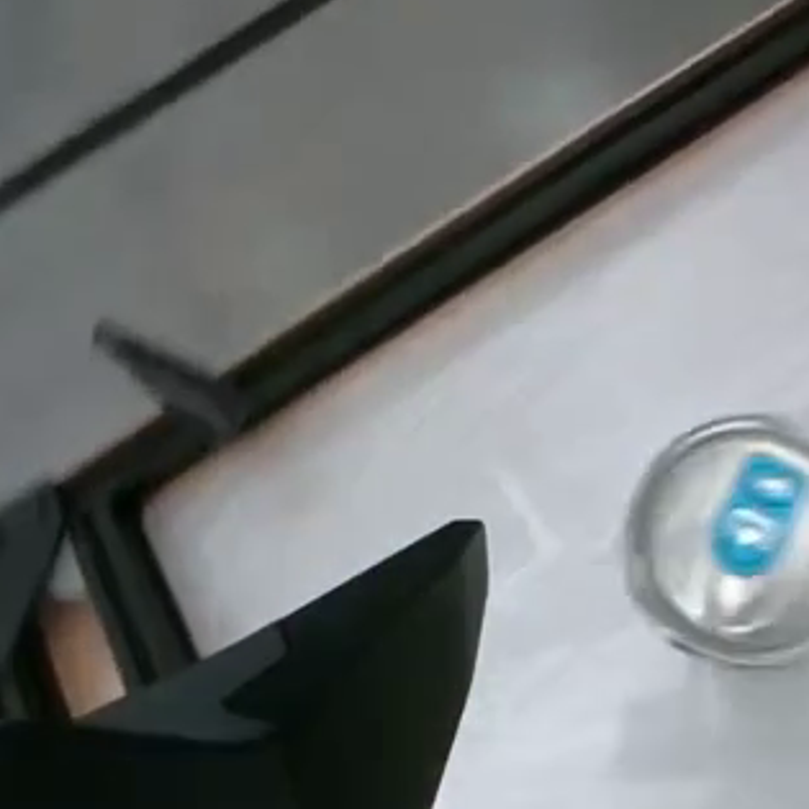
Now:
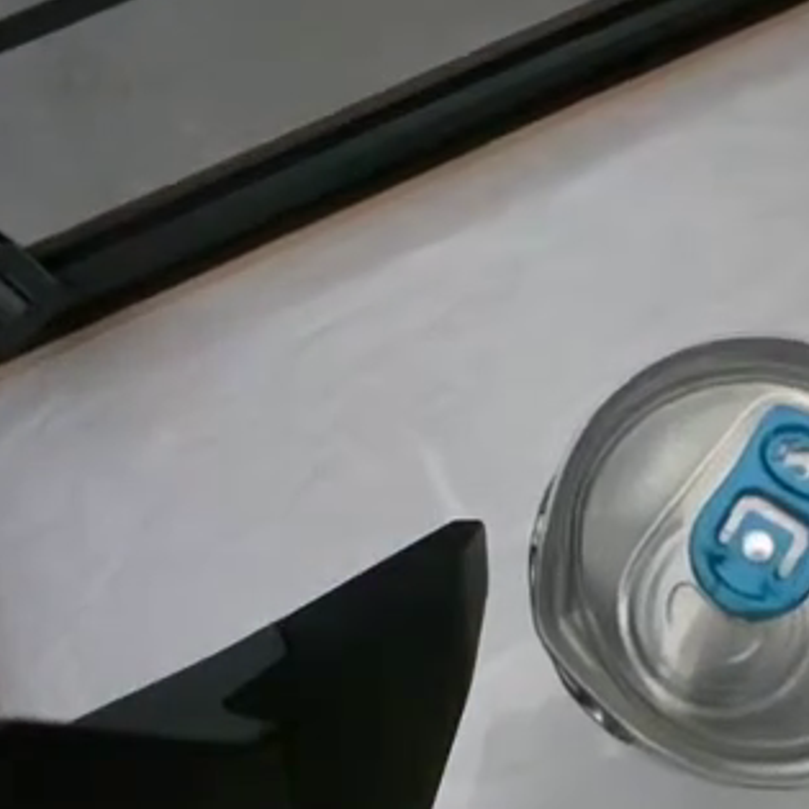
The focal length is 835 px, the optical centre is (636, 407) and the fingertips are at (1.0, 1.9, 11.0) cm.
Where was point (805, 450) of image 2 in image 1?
[769, 477]
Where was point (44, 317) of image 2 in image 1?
[240, 420]
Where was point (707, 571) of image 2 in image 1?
[722, 553]
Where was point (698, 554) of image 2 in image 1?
[717, 544]
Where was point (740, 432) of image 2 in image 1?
[734, 472]
